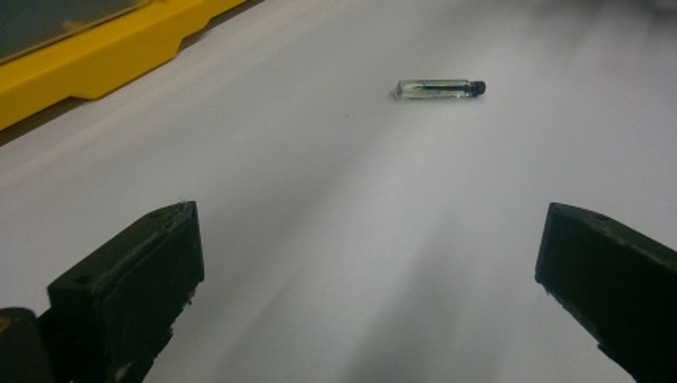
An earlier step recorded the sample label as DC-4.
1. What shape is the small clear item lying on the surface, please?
A slim cylinder.
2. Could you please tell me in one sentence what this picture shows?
A small clear glass vial with a dark cap lies on a pale surface in front of two black gripper fingers, with part of a yellow-framed object in the corner.
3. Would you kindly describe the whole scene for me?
Two black gripper fingers reach in from the left and right sides over a plain whitish-grey surface. Beyond them, a small transparent vial with a dark cap lies on its side. Part of a yellow object with a dark panel is visible in the upper left corner.
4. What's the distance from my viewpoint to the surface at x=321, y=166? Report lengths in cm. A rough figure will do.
17 cm
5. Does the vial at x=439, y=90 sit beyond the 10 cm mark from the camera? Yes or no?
Yes
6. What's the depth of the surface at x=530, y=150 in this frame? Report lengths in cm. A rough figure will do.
19 cm
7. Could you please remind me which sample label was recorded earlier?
The sample label recorded earlier was DC-4.
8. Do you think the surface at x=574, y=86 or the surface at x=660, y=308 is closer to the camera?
The surface at x=660, y=308
